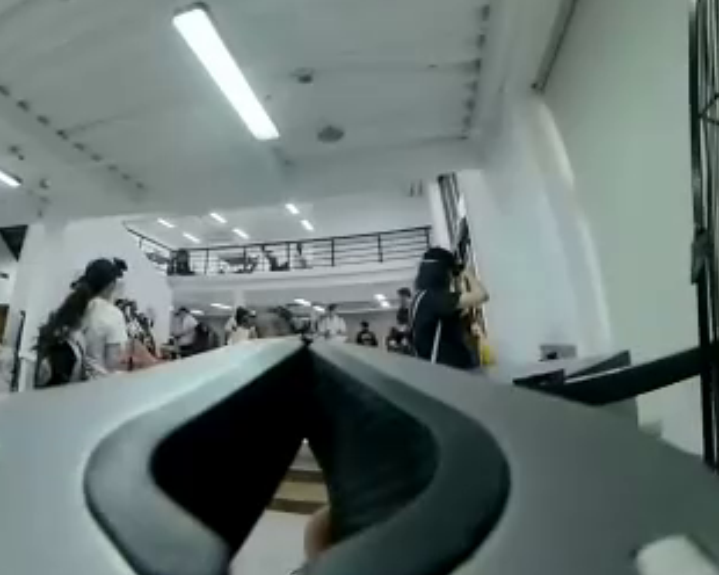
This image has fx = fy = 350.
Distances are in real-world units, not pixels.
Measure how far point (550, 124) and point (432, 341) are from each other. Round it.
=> 1.5 metres.
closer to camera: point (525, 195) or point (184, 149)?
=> Point (525, 195).
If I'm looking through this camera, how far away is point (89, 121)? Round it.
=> 2.2 metres.
